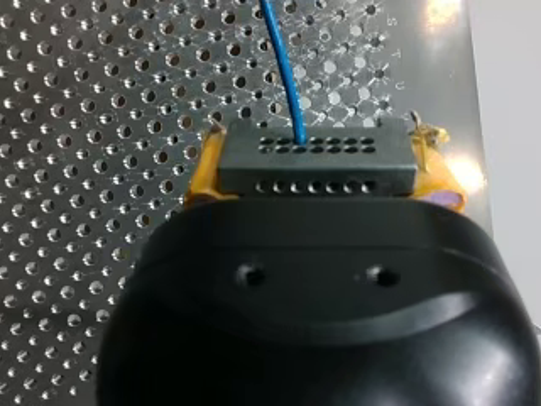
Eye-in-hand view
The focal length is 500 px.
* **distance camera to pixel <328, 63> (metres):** 0.330
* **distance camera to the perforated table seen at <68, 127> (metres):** 0.343
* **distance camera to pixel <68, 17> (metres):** 0.335
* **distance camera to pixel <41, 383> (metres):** 0.363
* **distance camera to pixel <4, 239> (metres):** 0.353
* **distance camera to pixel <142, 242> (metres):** 0.349
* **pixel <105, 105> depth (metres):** 0.340
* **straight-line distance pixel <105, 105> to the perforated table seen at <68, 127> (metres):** 0.029
